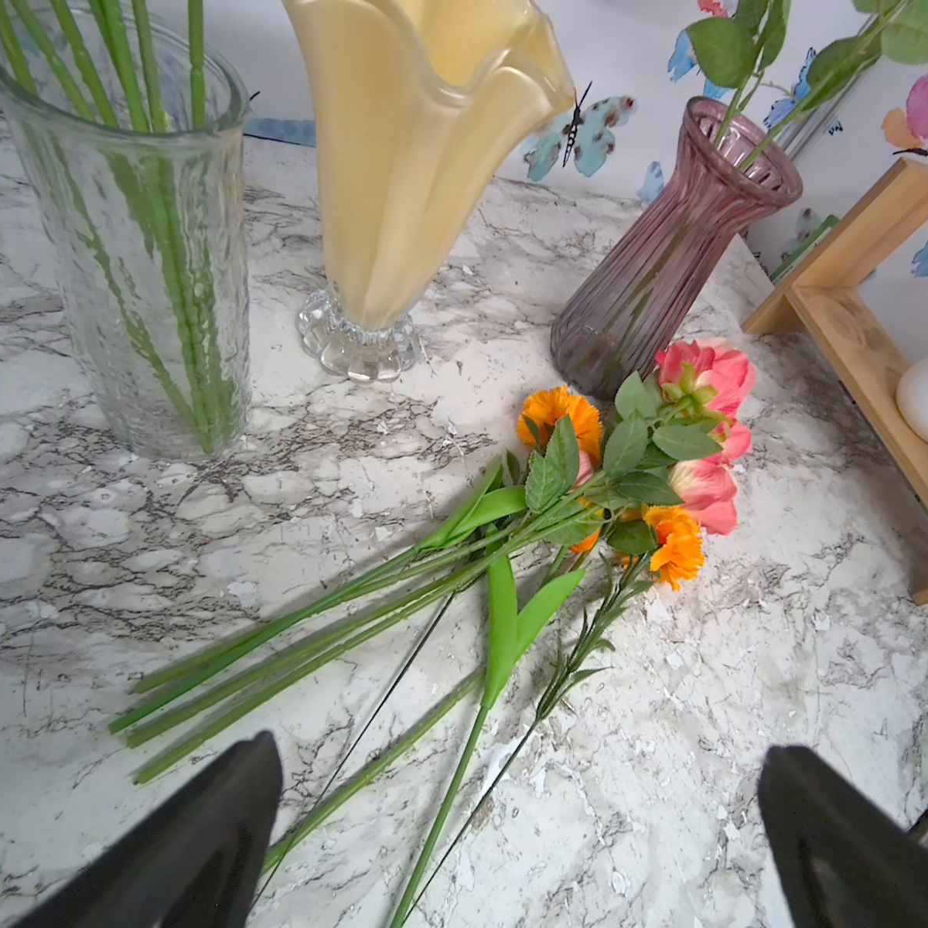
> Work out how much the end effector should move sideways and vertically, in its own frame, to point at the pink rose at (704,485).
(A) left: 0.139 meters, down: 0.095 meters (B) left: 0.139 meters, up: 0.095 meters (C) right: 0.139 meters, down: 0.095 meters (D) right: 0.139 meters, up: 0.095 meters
C
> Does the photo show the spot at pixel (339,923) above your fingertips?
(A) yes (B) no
B
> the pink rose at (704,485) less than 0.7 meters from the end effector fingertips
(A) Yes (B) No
A
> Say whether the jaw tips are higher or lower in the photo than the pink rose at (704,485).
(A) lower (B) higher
A
